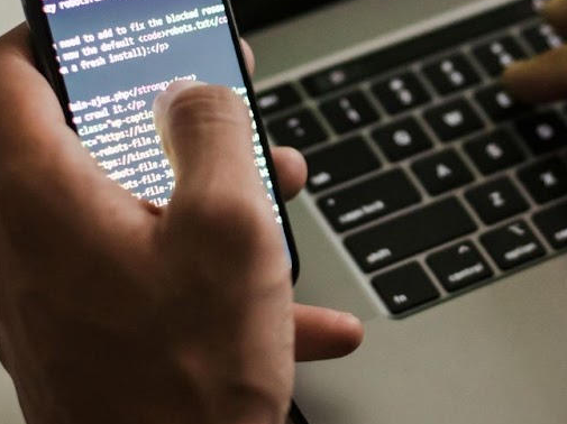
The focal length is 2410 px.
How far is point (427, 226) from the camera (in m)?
0.697
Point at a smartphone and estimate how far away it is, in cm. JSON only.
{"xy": [124, 0], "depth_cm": 64.4}
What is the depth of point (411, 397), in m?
0.654
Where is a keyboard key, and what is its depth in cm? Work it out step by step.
Location: (411, 233)
Endpoints: (351, 257), (466, 212)
Size in pixels = √((466 − 351)² + (257 − 212)²) = 123 px
Physical size ≈ 3.6 cm
Depth = focal length × physical size ÷ size in pixels = 2410 × 3.6 ÷ 123 = 70.5 cm
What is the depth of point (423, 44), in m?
0.751
